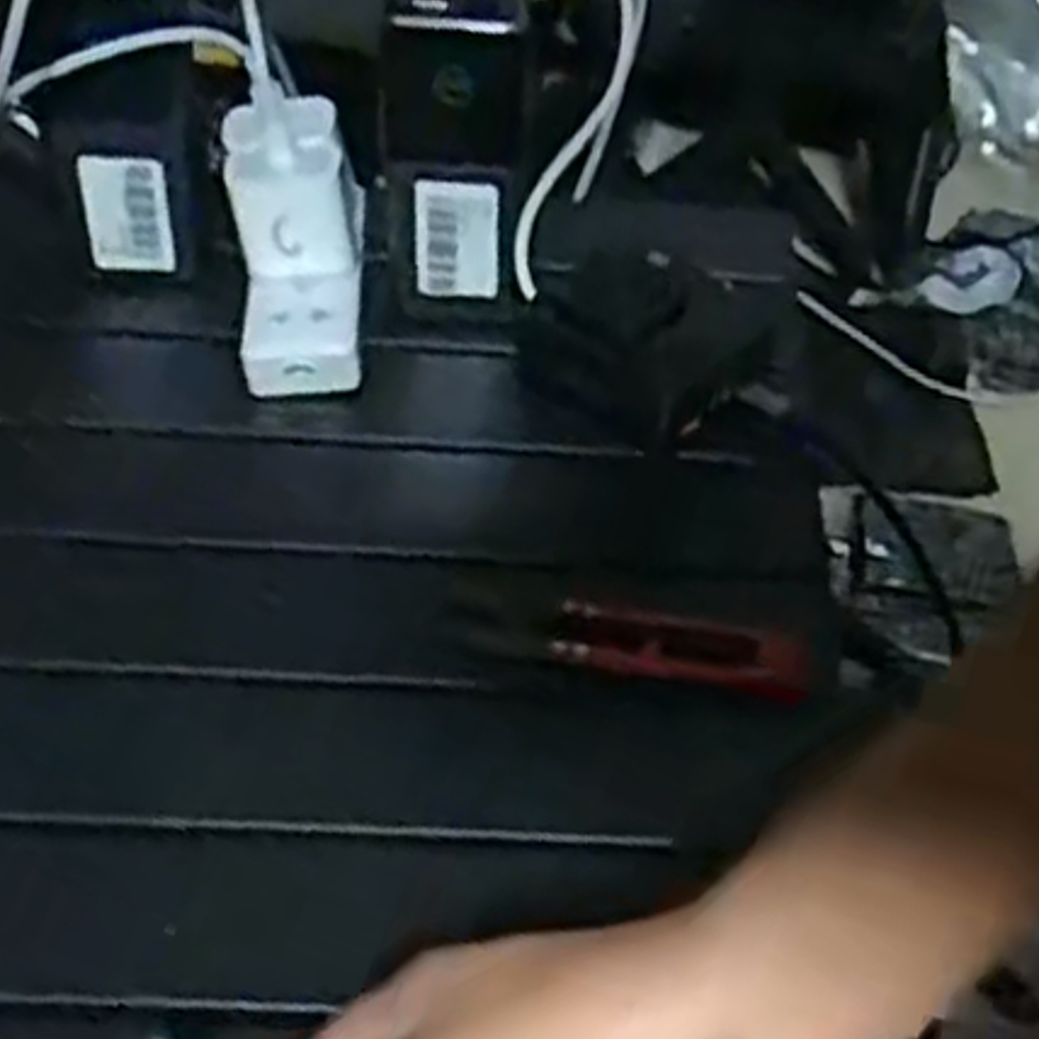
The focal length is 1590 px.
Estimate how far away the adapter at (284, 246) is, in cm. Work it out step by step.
Edge pixels: (284, 97), (312, 397)
Real size ≈ 11.5 cm
Size in pixels = √((312 − 284)² + (397 − 97)²) = 301 px
Depth = focal length × real size ÷ size in pixels = 1590 × 11.5 ÷ 301 = 60.7 cm
